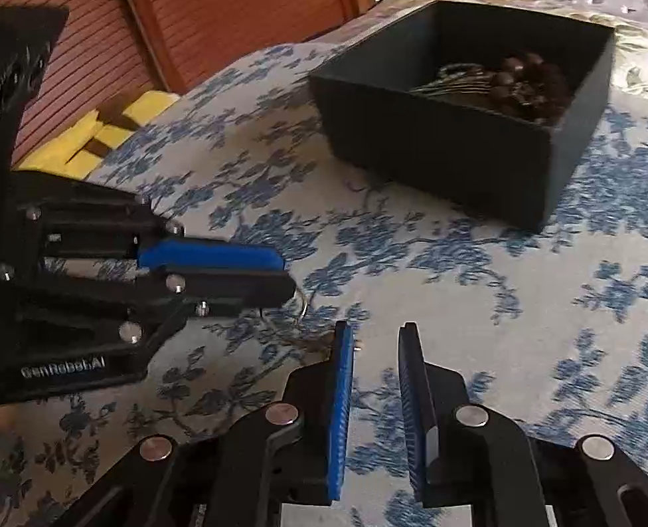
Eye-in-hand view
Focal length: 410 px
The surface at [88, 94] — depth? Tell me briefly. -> I'd estimate 733 mm.
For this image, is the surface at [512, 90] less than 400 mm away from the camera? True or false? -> True
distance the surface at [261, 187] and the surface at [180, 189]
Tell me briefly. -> Around 66 mm, point to point.
